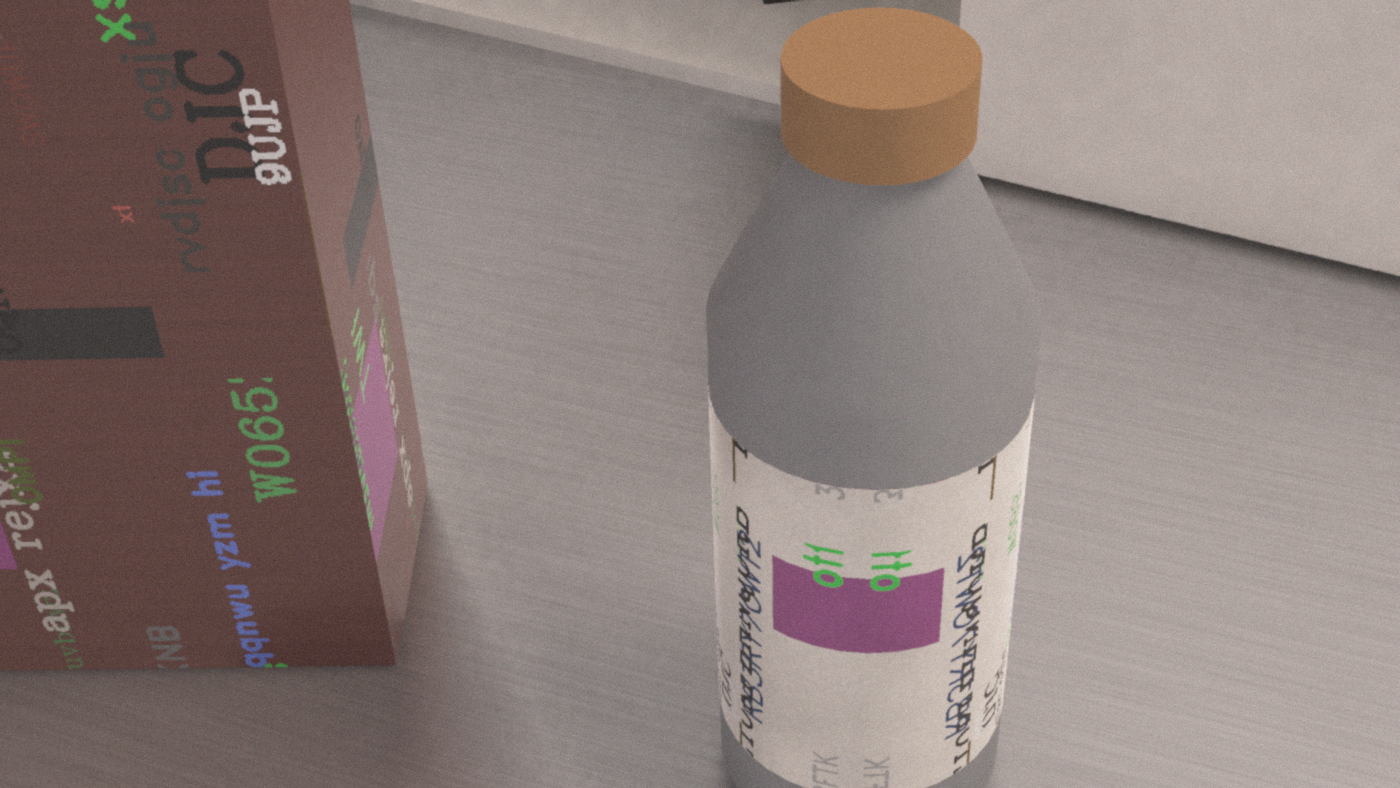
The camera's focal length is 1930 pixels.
Comparing how far the surface at (621,435) and the surface at (992,229) are from the camera, the nearer is the surface at (992,229).
The vector from the surface at (999,125) to the bottle at (869,424) has a length of twenty-four centimetres.
The scene depth at the bottle at (869,424) is thirty centimetres.
Straight-line distance, the surface at (621,435) to the surface at (982,35): fifteen centimetres.
Measured from the camera, the surface at (974,193) is thirty centimetres away.
